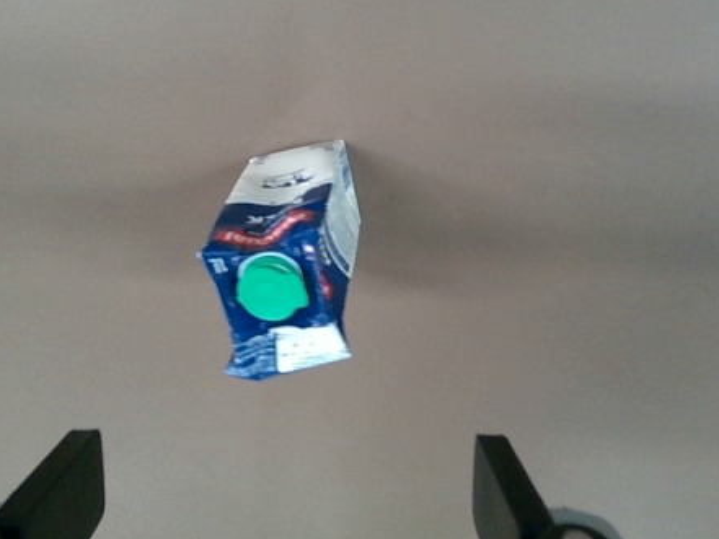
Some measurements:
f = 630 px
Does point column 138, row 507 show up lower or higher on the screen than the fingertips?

Lower

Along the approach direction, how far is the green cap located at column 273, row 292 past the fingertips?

Roughly 0.156 meters

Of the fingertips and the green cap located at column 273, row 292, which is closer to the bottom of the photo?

The fingertips

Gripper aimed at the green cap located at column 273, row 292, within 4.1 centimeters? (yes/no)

Yes

